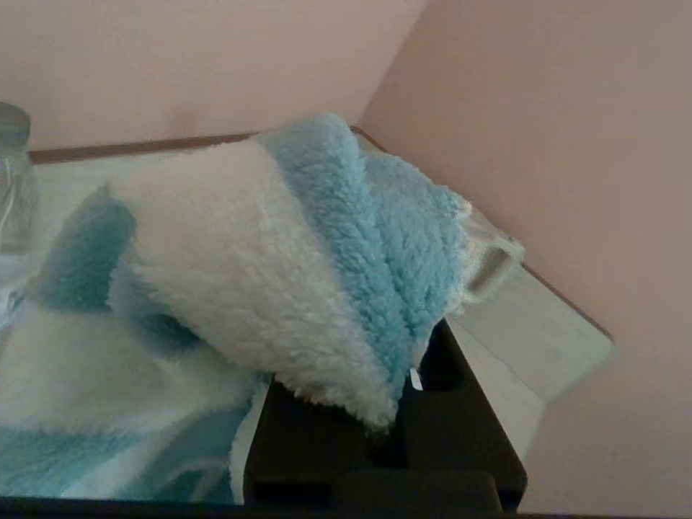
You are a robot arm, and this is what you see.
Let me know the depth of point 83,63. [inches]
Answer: 16.1 inches
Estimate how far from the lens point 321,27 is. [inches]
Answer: 24.5 inches
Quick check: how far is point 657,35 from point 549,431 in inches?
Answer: 23.7 inches
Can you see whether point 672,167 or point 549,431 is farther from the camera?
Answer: Point 549,431
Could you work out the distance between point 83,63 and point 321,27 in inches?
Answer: 12.7 inches
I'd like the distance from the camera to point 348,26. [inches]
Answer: 26.1 inches
